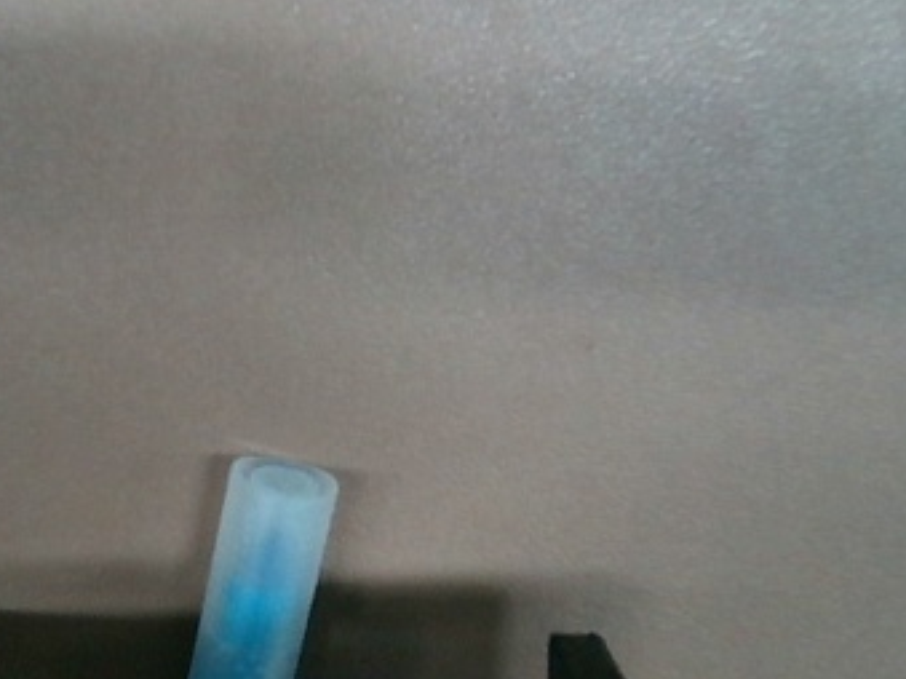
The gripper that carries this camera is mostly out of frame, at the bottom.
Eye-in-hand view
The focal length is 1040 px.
[INFO] camera-to-blue marker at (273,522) distance: 0.14 m
[INFO] the blue marker in-plane TCP correction: right 0.01 m / up 0.03 m
